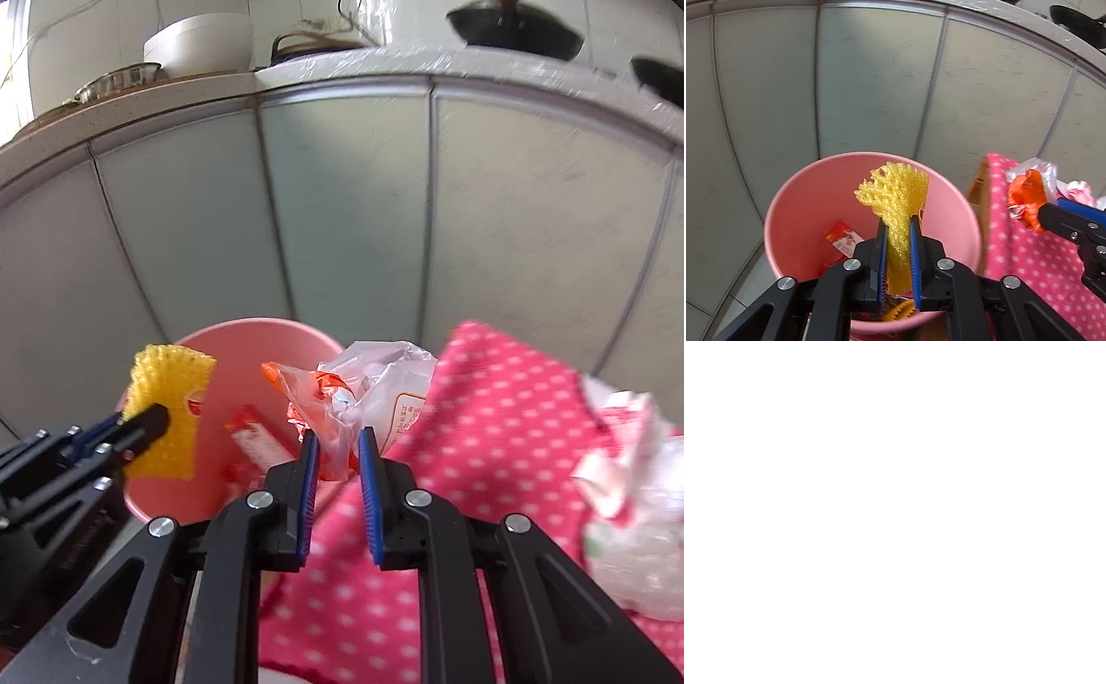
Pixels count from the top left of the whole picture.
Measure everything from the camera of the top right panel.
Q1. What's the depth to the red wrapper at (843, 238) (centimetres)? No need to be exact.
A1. 31 cm

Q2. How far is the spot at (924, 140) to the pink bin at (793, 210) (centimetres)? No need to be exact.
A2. 50 cm

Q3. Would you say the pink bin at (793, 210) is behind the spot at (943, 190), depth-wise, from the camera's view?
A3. no

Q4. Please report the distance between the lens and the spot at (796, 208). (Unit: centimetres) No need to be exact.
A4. 24 cm

